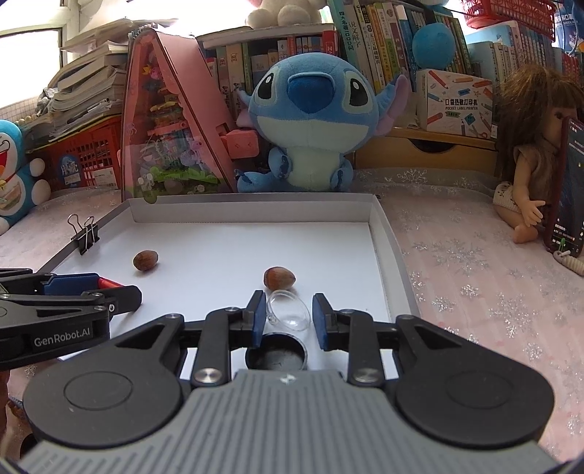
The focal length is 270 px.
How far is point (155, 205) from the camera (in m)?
0.302
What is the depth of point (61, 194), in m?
0.436
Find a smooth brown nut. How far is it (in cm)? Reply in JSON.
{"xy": [276, 277], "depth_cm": 19.0}
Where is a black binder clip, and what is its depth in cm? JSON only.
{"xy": [86, 236], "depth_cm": 22.8}
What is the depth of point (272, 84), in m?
0.255
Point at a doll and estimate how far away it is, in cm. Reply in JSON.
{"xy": [522, 204], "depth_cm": 23.0}
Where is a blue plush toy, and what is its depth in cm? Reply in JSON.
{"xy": [313, 104], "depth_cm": 24.5}
